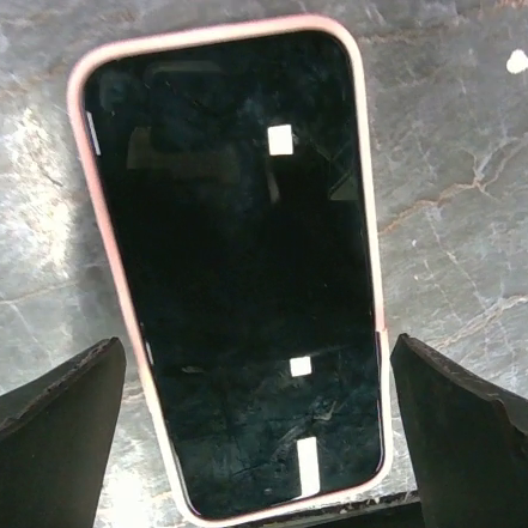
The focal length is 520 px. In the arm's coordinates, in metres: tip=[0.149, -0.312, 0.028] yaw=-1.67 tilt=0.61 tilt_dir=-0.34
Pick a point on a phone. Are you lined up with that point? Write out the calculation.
Phone: pixel (220, 108)
Spot straight below the gripper: (254, 341)
Offset right in the image ~ -0.010 m
Offset up in the image ~ 0.067 m
Image right, in the arm's axes = (cos(yaw), sin(yaw)) = (cos(-1.67), sin(-1.67)) = (-0.099, -0.995)
Image up, in the arm's axes = (-sin(yaw), cos(yaw)) = (0.995, -0.099)
Move = offset right * image right + offset up * image up = -0.010 * (-0.099, -0.995) + 0.067 * (0.995, -0.099) = (0.068, 0.003) m
Target = tip + move = (0.149, -0.312) + (0.068, 0.003) = (0.217, -0.309) m
Distance to move = sqrt(0.068**2 + 0.003**2) = 0.068 m
Lined up (within 0.02 m)? 0.068 >= 0.02, so no
